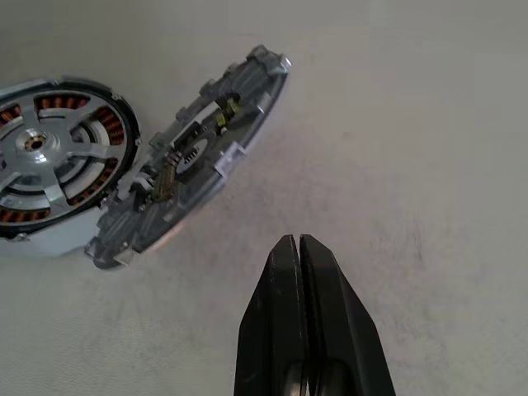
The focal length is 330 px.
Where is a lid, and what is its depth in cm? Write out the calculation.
Pixel: (248, 99)
Edges: (93, 260), (287, 59)
Apparent size = sqrt((287 - 93)^2 + (260 - 59)^2) = 279 px
Actual size ≈ 10.7 cm
Depth = focal length * actual size / apparent size = 330 * 10.7 / 279 = 12.7 cm
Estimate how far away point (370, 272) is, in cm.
15.7
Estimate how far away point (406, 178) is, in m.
0.187
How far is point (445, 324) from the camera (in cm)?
14.7
